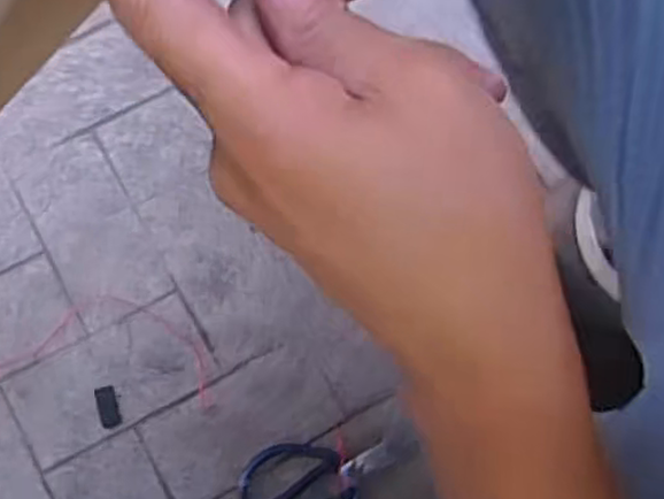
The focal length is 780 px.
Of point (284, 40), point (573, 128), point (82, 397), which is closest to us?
point (284, 40)

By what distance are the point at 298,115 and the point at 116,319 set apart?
0.623 metres

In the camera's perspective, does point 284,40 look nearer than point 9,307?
Yes

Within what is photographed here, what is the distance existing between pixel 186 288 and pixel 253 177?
600mm

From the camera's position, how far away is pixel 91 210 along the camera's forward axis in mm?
789

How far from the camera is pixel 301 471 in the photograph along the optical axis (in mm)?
741

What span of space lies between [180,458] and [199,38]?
61.5cm

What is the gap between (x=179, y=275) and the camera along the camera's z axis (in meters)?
0.776

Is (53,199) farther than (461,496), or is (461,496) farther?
(53,199)

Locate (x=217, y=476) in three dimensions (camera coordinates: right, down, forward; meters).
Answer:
(-0.112, 0.221, 0.737)

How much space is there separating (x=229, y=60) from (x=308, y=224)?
4.4cm

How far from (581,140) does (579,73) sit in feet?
0.141

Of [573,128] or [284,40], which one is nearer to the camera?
[284,40]

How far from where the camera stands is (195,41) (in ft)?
0.612

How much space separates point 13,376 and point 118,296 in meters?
0.132

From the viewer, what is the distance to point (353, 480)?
0.746m

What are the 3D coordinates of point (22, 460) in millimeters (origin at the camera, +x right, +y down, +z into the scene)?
(-302, 205, 716)

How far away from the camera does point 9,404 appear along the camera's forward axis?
2.388ft

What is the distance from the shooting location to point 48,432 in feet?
2.382

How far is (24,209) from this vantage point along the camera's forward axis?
783 millimetres

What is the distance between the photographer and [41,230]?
0.778m

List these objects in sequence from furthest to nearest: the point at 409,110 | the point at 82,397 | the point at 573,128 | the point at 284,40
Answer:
1. the point at 82,397
2. the point at 573,128
3. the point at 284,40
4. the point at 409,110

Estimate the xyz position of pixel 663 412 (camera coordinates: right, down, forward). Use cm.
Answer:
(16.3, 8.2, 41.0)
